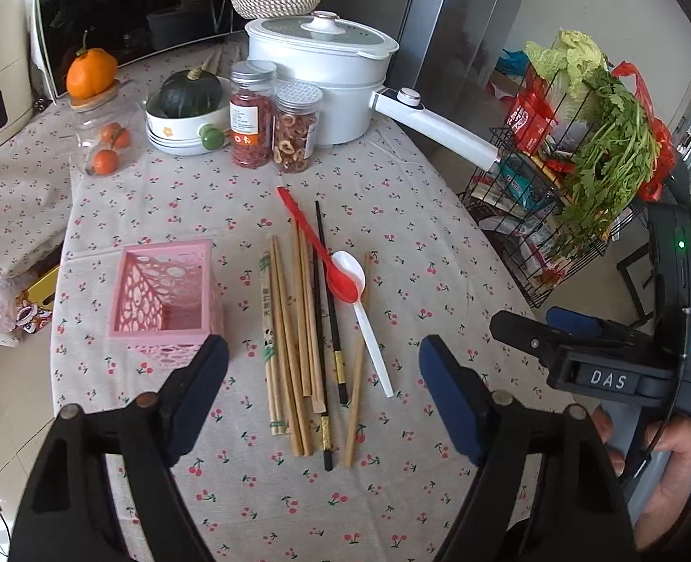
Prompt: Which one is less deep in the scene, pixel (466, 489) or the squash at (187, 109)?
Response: pixel (466, 489)

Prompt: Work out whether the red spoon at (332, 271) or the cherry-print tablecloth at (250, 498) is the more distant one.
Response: red spoon

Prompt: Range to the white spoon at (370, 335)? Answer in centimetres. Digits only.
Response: 28.5

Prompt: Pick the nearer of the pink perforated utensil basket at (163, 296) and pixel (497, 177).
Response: pink perforated utensil basket at (163, 296)

